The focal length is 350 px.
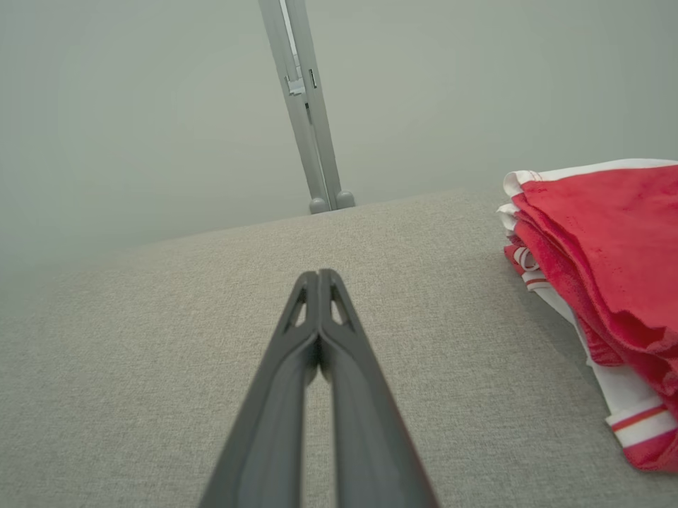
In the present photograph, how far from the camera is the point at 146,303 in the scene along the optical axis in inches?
13.59

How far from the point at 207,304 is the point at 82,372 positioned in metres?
0.121

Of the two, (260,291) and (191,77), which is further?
(191,77)

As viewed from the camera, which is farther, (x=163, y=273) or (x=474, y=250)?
(x=163, y=273)

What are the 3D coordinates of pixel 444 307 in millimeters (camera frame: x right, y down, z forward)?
(80, 41, 273)

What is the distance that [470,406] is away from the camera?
21.2 centimetres

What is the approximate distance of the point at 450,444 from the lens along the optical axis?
19.7 centimetres

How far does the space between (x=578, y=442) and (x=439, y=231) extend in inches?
8.41

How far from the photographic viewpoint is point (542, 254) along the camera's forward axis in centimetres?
22.6

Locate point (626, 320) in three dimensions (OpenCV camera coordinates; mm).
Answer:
(142, 33, 181)

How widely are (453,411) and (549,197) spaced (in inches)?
6.03

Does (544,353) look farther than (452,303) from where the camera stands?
No

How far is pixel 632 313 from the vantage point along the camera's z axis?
0.577 feet

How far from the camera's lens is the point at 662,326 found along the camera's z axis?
165 mm

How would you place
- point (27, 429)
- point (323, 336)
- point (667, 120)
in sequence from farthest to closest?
point (667, 120) > point (27, 429) > point (323, 336)

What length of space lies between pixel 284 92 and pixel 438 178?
14.40 inches

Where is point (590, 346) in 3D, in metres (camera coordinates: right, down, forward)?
(0.138, 0.051, 0.201)

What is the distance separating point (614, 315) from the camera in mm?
184

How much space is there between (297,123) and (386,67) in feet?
0.637

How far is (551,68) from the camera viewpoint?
2.150 feet

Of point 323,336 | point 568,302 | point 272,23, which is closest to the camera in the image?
point 323,336

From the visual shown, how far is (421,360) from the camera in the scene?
0.239m

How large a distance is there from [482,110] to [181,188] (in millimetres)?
642
